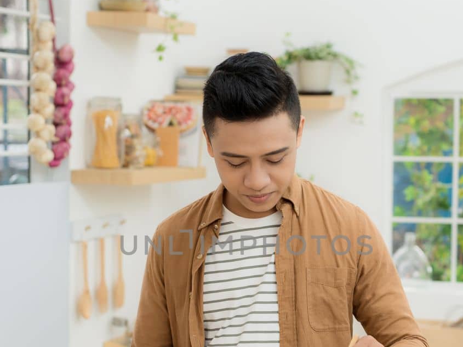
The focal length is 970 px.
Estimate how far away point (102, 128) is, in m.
3.27
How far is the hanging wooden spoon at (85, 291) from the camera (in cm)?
332.4
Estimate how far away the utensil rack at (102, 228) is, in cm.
339.8
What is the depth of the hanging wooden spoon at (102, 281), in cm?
341.8
